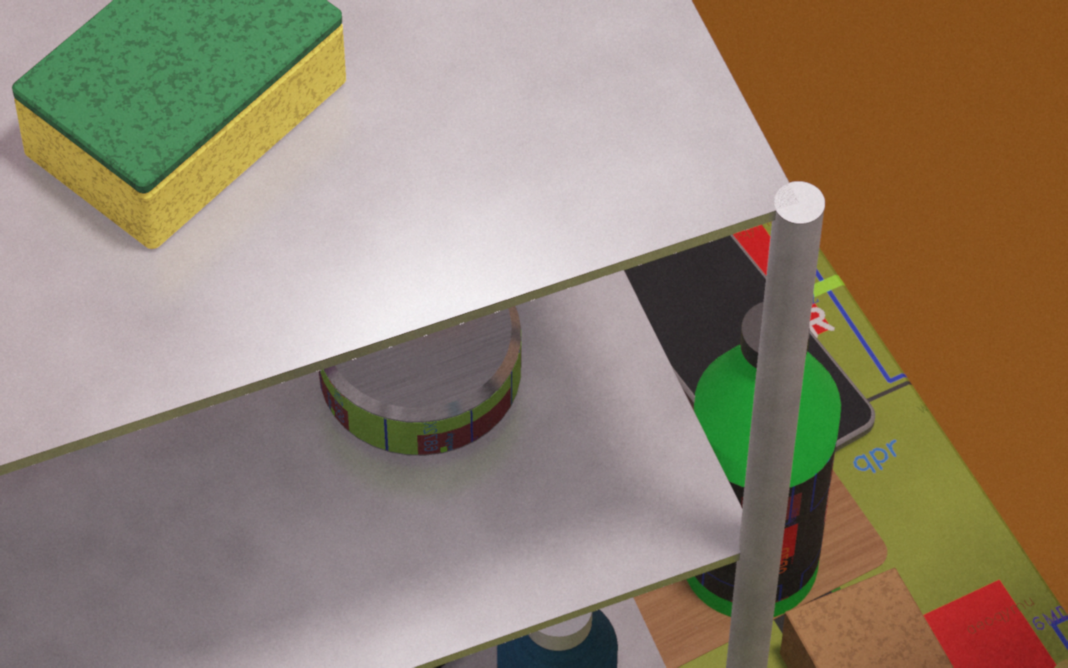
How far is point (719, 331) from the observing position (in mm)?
1806

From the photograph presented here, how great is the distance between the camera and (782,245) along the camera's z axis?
1.268m

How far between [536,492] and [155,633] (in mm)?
167

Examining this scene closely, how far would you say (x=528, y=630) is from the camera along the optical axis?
1443mm

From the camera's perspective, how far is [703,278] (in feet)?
5.983

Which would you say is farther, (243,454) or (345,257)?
(243,454)

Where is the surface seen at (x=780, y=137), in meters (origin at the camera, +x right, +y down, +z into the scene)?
(0.199, -0.159, 2.890)

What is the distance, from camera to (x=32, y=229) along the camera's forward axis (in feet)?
4.103

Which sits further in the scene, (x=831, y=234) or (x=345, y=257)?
(x=831, y=234)

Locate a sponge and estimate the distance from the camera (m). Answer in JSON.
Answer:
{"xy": [175, 101], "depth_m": 1.231}

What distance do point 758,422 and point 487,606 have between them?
0.489 ft

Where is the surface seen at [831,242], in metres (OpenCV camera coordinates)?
(0.236, -0.072, 2.834)

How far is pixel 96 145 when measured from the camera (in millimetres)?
1220

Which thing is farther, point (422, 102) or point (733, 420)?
point (733, 420)

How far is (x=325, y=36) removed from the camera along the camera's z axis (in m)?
1.251

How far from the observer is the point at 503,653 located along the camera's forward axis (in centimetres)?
160.6

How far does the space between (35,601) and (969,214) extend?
1.520 metres

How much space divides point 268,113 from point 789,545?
19.75 inches
